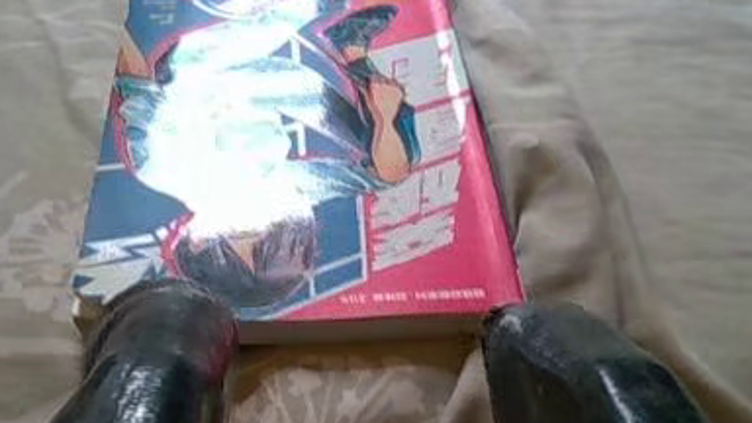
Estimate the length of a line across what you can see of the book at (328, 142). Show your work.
Actual span ≈ 13.0 cm
Edges: (103, 132), (489, 150)
Span in pixels = sqrt((489 - 103)^2 + (150 - 132)^2) = 386 px
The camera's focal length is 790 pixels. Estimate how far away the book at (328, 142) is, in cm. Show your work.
Depth = focal length * actual span / span in pixels = 790 * 13.0 / 386 = 26.6 cm
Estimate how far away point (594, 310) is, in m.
0.240
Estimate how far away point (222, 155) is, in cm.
26.0
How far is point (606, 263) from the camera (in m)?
0.252
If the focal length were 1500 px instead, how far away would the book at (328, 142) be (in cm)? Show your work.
Depth = focal length * actual span / span in pixels = 1500 * 13.0 / 386 = 50.5 cm
